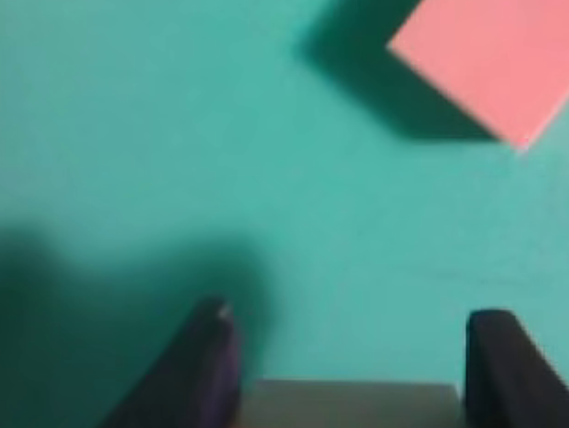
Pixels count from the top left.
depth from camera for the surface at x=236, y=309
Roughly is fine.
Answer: 20 centimetres
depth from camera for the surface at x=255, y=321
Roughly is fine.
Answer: 20 centimetres
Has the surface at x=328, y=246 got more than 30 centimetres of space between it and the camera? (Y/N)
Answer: N
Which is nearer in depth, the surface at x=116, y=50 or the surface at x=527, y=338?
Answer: The surface at x=527, y=338
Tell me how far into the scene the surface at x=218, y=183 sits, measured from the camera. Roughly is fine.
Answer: 20 centimetres
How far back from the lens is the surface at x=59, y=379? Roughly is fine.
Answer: 22 centimetres
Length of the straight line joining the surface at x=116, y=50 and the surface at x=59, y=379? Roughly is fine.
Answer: 8 centimetres
